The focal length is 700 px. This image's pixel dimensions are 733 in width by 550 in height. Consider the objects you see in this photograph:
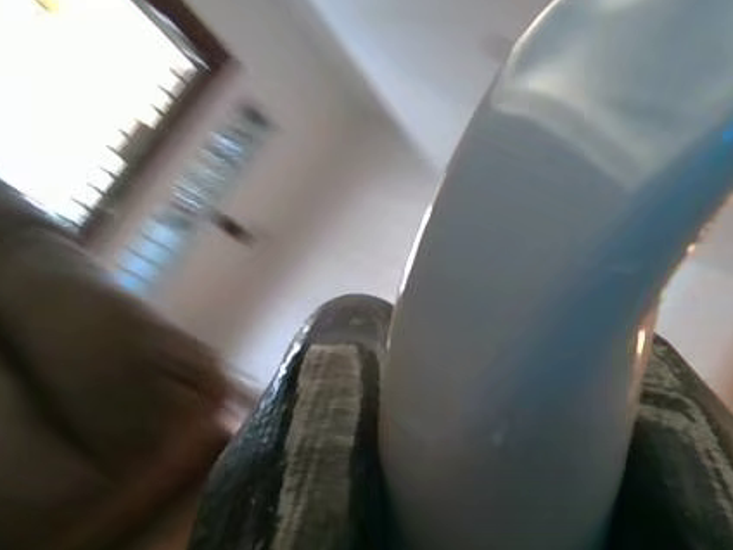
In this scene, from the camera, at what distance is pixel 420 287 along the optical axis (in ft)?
0.194

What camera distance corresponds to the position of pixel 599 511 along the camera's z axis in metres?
0.058

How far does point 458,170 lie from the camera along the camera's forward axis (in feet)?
0.205

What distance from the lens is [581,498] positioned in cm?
5.6

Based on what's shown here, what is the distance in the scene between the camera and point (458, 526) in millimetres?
58

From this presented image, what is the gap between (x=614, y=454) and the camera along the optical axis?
5.6 centimetres

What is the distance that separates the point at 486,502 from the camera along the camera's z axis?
0.186 feet

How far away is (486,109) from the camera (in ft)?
0.215

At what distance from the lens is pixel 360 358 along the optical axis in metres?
0.068
